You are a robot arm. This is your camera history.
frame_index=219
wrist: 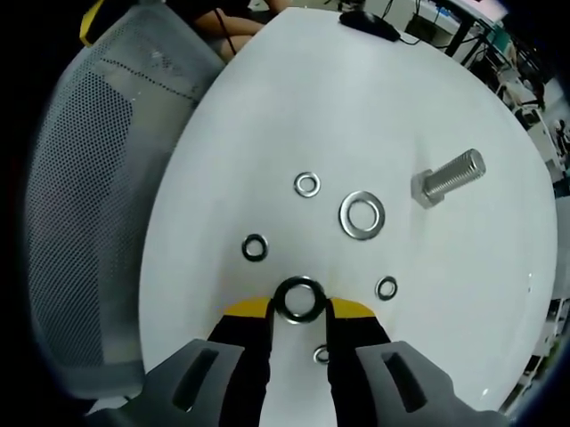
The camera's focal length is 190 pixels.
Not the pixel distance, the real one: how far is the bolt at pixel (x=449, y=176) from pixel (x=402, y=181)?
Somewhere around 0.047 m.
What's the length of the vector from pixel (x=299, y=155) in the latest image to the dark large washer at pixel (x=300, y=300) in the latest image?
About 0.107 m.
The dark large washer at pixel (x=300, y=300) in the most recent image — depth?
0.123 m, roughly.
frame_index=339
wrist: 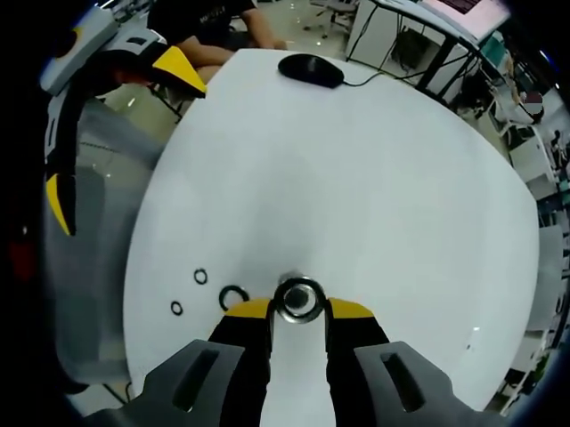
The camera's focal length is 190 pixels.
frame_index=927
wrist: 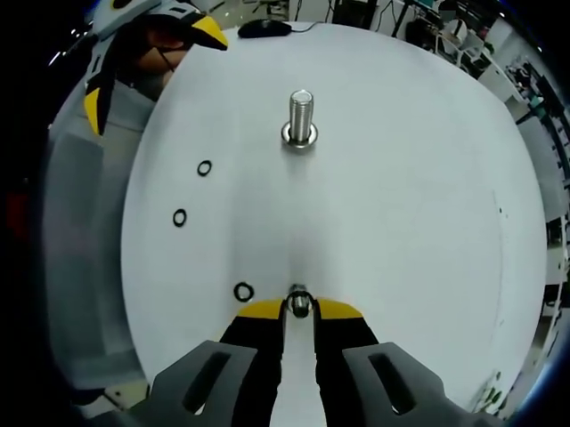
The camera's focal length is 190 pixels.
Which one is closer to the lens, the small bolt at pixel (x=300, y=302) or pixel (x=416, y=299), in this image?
The small bolt at pixel (x=300, y=302), it seems.
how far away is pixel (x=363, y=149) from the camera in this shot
It's roughly 0.186 m from the lens.
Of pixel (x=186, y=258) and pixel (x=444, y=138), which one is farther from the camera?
Pixel (x=444, y=138) is further.
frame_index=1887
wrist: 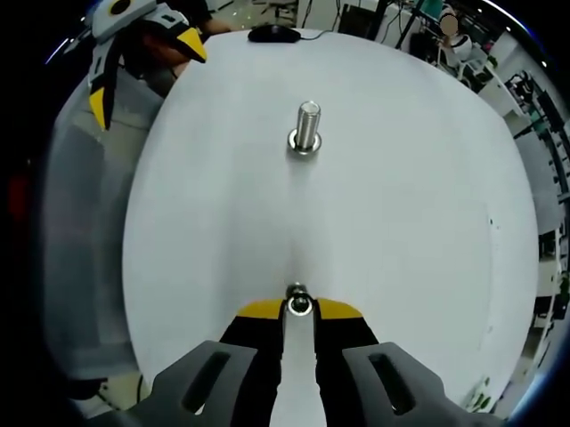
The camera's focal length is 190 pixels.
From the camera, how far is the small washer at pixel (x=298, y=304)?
It's about 0.118 m away.
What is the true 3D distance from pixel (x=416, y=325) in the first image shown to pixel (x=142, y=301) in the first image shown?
Around 0.246 m.
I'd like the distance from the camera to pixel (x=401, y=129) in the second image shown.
Looks like 0.234 m.
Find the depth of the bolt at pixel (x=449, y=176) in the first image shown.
I'd say 0.090 m.
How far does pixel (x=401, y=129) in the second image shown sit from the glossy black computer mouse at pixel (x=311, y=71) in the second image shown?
Somewhere around 0.167 m.
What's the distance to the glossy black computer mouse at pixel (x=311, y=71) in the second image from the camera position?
The depth is 0.228 m.
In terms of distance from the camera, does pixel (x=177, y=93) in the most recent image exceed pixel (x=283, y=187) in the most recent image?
yes
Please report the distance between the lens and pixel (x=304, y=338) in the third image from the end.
0.176 m or so.
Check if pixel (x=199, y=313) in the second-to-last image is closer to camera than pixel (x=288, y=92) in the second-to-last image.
yes
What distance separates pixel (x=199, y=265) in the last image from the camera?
The camera is 0.170 m from pixel (x=199, y=265) in the last image.
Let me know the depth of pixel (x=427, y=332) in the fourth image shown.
0.160 m.
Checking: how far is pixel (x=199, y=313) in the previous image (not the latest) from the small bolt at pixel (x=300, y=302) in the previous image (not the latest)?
It's about 0.110 m.
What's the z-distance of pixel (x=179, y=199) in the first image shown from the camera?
The depth is 0.137 m.
